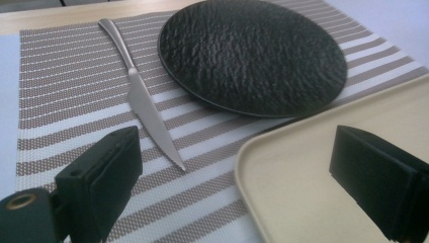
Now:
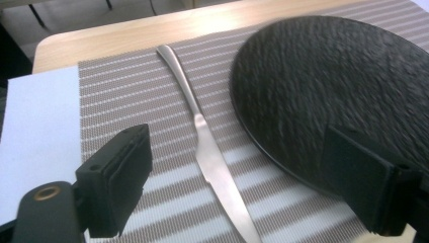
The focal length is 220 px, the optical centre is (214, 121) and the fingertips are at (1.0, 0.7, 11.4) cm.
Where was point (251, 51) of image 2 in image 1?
[180, 20]
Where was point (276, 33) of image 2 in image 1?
[203, 9]
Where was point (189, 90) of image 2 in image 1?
[127, 52]
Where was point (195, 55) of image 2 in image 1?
[134, 28]
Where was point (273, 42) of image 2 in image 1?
[200, 15]
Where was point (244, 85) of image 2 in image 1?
[171, 44]
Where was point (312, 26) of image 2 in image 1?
[233, 5]
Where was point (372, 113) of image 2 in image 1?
[276, 66]
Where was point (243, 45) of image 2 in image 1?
[173, 15]
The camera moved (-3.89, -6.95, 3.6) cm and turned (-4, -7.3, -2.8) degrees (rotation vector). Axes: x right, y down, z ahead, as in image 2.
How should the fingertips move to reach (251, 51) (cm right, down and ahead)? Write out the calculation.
Same point in image 1: (180, 20)
Lens distortion: small
With the camera's turn undone = (180, 20) rotated by (4, 7.3, 2.8) degrees = (213, 1)
Shift in y = 1 - 51 = -50 px
Pixels from centre = 1 - 121 = -120 px
Depth = (focal length * move down - pixels from centre * move ahead) / shift = (220 * (-6.95) - (-120) * 3.6) / (-50) = (-1529 - (-432)) / (-50) = -1097 / (-50) = 21.9 cm
Right of the camera = (x - centre x) * depth / focal length = (251 - 214) * 21.9 / 220 = 3.7 cm
Down from the camera = (y - centre y) * depth / focal length = (51 - 121) * 21.9 / 220 = -7.0 cm
From the fingertips = (right, down, depth) - fingertips = (3.7, -7.0, 21.9) - (1.0, 0.7, 11.4) = (2.7, -7.7, 10.5) cm
Would the fingertips close on that exact spot? no
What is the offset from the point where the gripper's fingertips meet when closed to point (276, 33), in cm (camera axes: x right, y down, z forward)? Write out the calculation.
Same point in image 1: (203, 9)
Lens distortion: small
With the camera's turn undone = (203, 9) rotated by (4, 7.3, 2.8) degrees = (237, -11)
Shift in y = -11 - 33 = -44 px
Pixels from centre = -11 - 121 = -132 px
Depth = (focal length * move down - pixels from centre * move ahead) / shift = (220 * (-6.95) - (-132) * 3.6) / (-44) = (-1529 - (-475.2)) / (-44) = -1053.8 / (-44) = 23.9 cm
Right of the camera = (x - centre x) * depth / focal length = (276 - 214) * 23.9 / 220 = 6.7 cm
Down from the camera = (y - centre y) * depth / focal length = (33 - 121) * 23.9 / 220 = -9.6 cm
From the fingertips = (right, down, depth) - fingertips = (6.7, -9.6, 23.9) - (1.0, 0.7, 11.4) = (5.7, -10.3, 12.5) cm
Would the fingertips close on that exact spot? no
